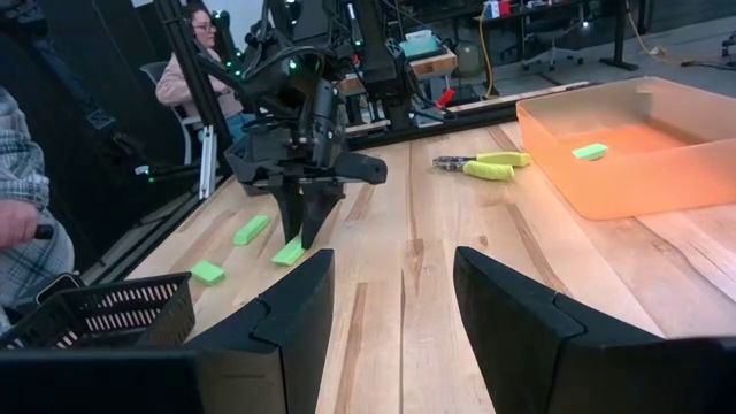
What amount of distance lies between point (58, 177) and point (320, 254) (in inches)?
121.85

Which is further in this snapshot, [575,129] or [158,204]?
[158,204]

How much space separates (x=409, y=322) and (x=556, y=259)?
0.474 ft

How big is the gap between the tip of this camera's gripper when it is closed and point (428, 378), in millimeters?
180

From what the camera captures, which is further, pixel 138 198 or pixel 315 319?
pixel 138 198

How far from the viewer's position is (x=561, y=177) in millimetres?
413

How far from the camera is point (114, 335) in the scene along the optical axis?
0.376 metres

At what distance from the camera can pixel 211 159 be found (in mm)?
723

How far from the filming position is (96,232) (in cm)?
266.1

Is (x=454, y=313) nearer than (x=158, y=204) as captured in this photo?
Yes

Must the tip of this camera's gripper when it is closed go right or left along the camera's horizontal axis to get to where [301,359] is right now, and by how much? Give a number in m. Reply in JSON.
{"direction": "left", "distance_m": 0.023}

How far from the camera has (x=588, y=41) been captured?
433.5cm

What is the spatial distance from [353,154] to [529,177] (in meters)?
0.234

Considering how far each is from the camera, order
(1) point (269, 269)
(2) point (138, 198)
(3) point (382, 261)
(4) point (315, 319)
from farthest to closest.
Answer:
1. (2) point (138, 198)
2. (1) point (269, 269)
3. (3) point (382, 261)
4. (4) point (315, 319)

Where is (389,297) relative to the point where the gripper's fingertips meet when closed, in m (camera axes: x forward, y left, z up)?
(0.231, -0.009, -0.062)

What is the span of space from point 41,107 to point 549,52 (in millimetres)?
4827

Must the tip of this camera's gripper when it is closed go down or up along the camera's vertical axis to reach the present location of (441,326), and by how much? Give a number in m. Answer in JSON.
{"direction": "down", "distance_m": 0.074}

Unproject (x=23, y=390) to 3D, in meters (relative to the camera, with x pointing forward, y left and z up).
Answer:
(0.036, 0.033, -0.018)

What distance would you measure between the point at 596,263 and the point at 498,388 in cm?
28.1

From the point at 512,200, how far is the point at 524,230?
0.217 feet

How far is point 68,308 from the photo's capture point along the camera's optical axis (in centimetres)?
37.3

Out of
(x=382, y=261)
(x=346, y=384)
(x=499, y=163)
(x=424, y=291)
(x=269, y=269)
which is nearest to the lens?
(x=346, y=384)

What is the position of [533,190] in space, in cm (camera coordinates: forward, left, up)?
(45.2, -20.0, 2.1)

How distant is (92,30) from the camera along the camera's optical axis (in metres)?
2.742

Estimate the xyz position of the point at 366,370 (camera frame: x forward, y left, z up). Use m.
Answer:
(0.274, 0.001, -0.119)

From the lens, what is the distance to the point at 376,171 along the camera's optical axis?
416mm

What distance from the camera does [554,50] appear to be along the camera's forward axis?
4.378 m
